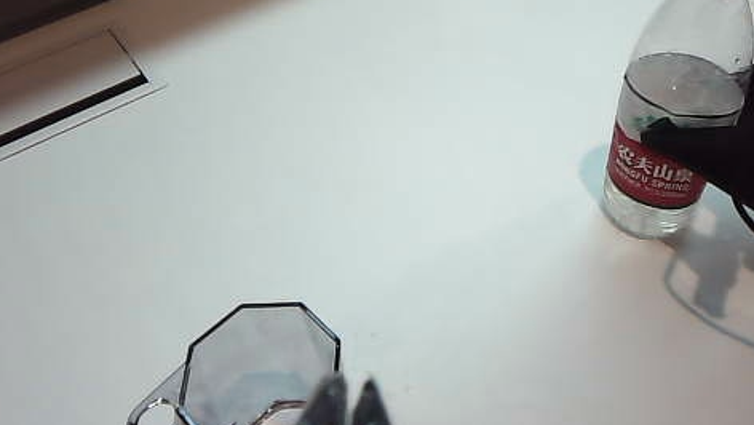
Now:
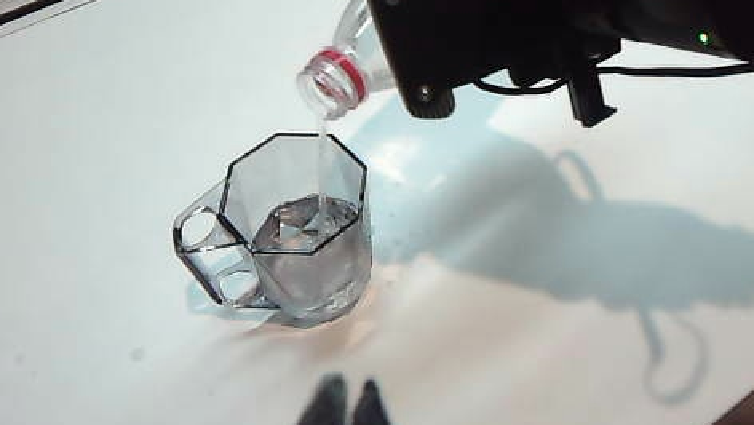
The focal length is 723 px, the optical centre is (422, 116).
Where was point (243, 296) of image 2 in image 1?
out of view
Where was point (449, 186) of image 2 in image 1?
[427, 335]
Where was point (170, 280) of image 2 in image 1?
out of view
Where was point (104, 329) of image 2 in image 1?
out of view
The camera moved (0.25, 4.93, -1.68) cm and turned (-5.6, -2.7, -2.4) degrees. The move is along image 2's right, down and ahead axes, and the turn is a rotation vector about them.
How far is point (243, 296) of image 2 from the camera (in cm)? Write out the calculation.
Match in image 1: out of view, so can't triangulate
Depth ~ 44.9 cm
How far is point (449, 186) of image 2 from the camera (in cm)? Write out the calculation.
Match in image 1: (427, 335)
Lens distortion: small
With the camera's turn undone = (427, 335) rotated by (5.6, 2.7, 2.4) degrees = (453, 261)
Disparity in y = 261 - 186 = 75 px
Pixels from centre = 261 - 116 = 145 px
Depth = (focal length * move down - pixels from centre * move ahead) / disparity = (723 * 4.93 - 145 * (-1.68)) / 75 = (3564.39 - (-243.6)) / 75 = 3807.99 / 75 = 50.8 cm
